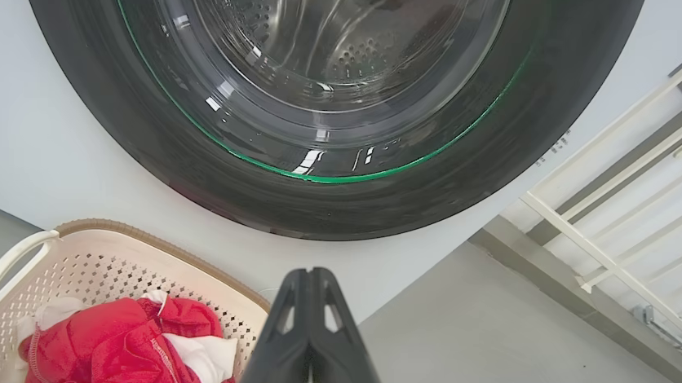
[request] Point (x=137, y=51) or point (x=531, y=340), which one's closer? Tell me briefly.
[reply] In the depth comparison of point (x=531, y=340) and point (x=137, y=51), the closer one is point (x=137, y=51).
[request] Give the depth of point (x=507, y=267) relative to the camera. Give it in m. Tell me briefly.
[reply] The depth of point (x=507, y=267) is 1.56 m.
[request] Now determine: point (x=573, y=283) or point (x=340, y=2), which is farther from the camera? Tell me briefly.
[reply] Comparing point (x=340, y=2) and point (x=573, y=283), the more distant object is point (x=573, y=283).
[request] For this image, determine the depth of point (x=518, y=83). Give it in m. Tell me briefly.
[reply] Along the camera's viewing axis, point (x=518, y=83) is 0.38 m out.
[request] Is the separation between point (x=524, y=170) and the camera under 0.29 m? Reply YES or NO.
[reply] NO
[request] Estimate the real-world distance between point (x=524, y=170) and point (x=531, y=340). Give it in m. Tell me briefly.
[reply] The direct distance between point (x=524, y=170) and point (x=531, y=340) works out to 1.14 m.
